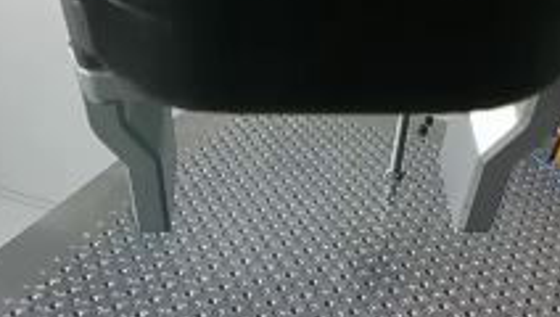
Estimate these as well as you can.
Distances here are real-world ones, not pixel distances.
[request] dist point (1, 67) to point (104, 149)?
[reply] It comes to 0.30 meters.
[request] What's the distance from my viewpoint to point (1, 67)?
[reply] Approximately 1.80 meters.
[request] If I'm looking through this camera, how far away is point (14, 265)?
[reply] Approximately 0.62 meters.
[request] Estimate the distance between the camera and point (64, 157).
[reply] Depth: 1.85 meters.
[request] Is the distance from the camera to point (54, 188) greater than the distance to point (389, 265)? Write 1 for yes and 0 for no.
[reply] 1
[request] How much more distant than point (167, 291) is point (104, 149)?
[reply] Just about 1.19 meters.
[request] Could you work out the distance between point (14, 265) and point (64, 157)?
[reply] Approximately 1.26 meters.
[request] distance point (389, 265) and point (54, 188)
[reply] Looks like 1.39 meters.
